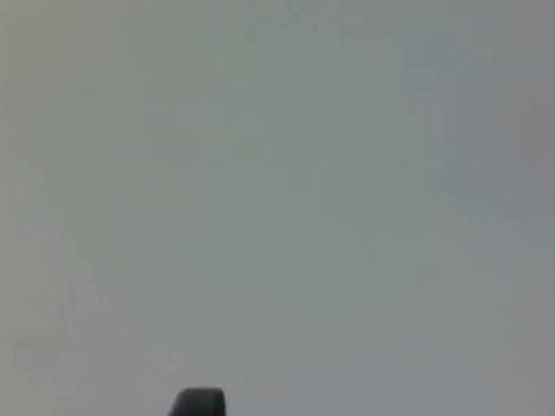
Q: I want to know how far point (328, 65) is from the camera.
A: 0.592 metres
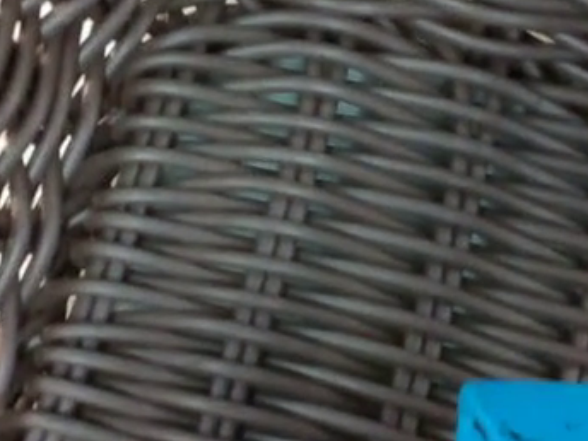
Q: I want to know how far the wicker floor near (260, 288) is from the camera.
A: 0.162 metres
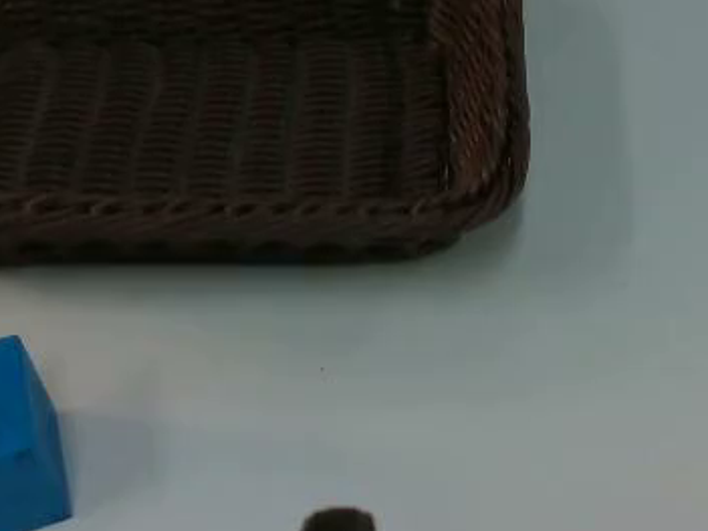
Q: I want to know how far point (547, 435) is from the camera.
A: 0.452 metres
